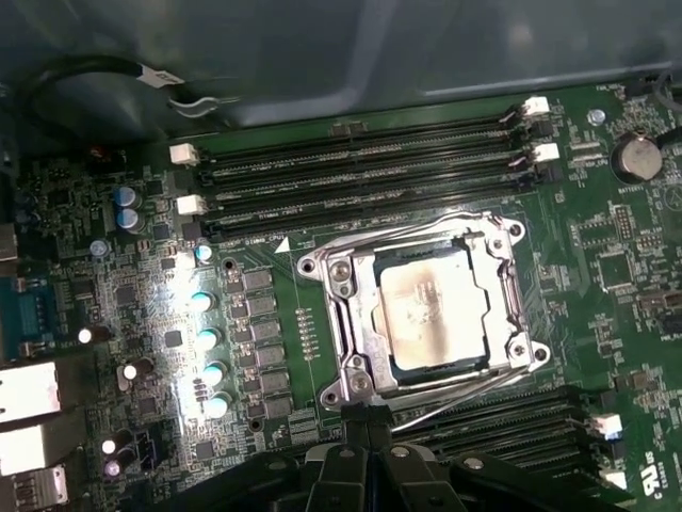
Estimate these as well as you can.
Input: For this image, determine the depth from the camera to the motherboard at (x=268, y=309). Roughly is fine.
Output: About 7 inches from the camera.
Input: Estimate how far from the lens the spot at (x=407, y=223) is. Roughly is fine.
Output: 7 inches from the camera.
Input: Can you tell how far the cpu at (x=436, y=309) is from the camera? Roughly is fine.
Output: The cpu at (x=436, y=309) sits about 7 inches away.
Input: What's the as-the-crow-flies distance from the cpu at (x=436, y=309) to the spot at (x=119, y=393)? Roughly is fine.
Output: Roughly 5 inches in a straight line.
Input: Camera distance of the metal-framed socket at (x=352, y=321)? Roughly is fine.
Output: About 7 inches from the camera.
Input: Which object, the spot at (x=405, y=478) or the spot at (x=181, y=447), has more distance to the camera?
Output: The spot at (x=181, y=447) is further.
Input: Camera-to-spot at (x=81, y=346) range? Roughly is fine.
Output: It's about 7 inches away.
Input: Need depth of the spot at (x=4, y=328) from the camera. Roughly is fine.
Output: I'd say 6 inches.
